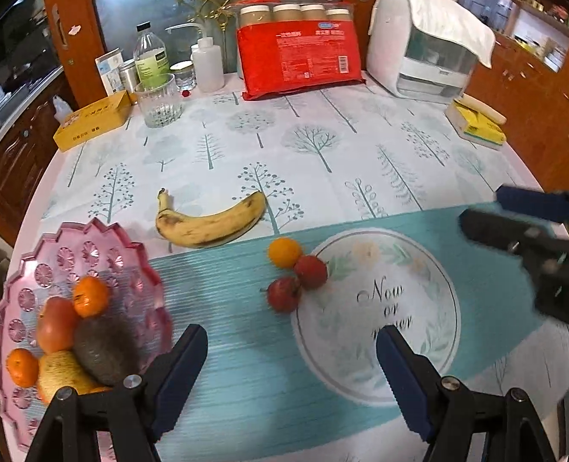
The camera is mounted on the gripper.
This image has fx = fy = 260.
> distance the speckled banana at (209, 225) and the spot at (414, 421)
257 mm
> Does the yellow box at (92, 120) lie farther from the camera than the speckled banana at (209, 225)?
yes
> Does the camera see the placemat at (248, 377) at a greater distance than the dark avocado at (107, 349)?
yes
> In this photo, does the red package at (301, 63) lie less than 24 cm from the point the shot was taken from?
no
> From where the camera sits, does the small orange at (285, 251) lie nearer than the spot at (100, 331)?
no
